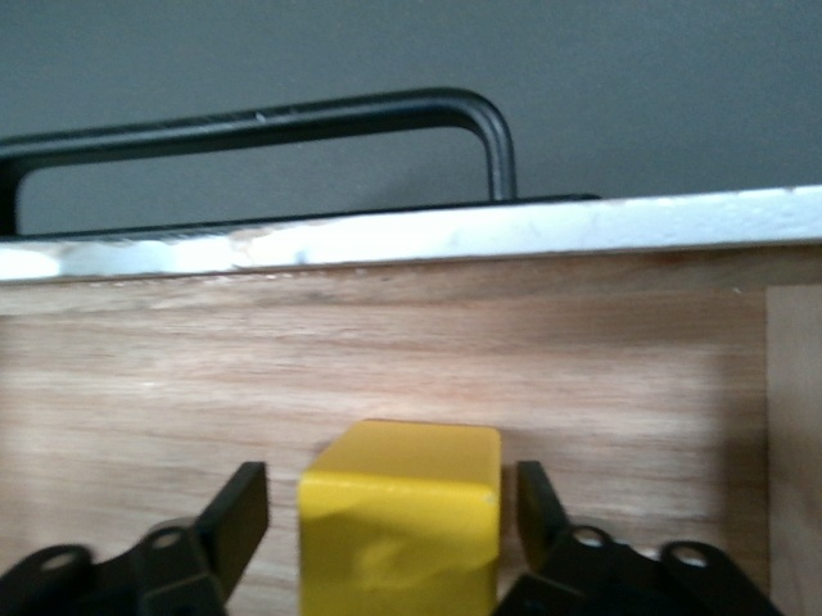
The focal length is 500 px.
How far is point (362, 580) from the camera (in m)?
0.12
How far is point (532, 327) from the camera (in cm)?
15.7
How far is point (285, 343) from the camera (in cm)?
16.9
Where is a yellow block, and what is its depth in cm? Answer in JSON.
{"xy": [400, 513], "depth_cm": 12.0}
